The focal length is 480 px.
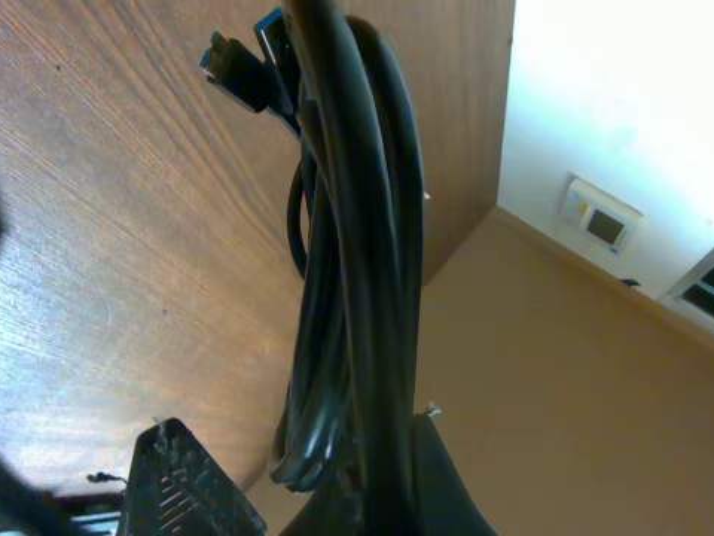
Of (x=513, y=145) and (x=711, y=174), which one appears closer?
(x=711, y=174)

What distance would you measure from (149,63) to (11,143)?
0.286ft

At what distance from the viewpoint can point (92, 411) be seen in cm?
45.3

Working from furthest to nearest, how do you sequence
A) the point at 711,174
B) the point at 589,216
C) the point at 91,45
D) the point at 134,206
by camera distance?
the point at 589,216, the point at 711,174, the point at 134,206, the point at 91,45

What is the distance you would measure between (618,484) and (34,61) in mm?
980

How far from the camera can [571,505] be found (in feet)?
2.713

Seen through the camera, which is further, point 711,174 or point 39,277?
point 711,174

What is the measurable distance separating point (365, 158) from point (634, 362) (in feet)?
3.207

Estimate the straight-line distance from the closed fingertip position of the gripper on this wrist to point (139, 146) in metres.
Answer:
0.302

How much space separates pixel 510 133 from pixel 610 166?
17.8 centimetres

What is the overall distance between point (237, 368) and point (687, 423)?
0.801 meters

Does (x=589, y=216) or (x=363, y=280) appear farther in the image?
(x=589, y=216)

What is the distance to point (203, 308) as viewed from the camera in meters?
0.482

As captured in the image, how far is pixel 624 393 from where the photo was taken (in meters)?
0.862

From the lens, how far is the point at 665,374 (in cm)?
85.6

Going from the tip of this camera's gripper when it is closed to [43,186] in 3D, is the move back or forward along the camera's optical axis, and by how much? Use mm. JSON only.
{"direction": "forward", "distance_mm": 207}

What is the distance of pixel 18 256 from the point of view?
12.44 inches

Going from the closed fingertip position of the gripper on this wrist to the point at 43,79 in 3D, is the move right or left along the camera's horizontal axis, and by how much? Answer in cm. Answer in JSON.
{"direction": "left", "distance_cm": 17.1}

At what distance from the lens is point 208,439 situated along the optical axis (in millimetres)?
653

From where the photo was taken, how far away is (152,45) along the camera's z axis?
29.7 cm

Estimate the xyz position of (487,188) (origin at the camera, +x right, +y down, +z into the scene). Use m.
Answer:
(0.252, -0.154, 0.913)

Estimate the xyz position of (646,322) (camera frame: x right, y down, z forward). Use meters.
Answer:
(0.563, 0.106, 0.888)

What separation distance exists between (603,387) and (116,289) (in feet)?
2.746

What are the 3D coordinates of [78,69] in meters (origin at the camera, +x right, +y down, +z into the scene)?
(-0.151, -0.108, 0.277)

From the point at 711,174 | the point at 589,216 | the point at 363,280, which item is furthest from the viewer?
the point at 589,216

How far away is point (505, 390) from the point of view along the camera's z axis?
2.975 ft

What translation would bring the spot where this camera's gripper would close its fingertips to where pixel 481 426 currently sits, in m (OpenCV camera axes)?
(0.228, 0.266, 0.800)
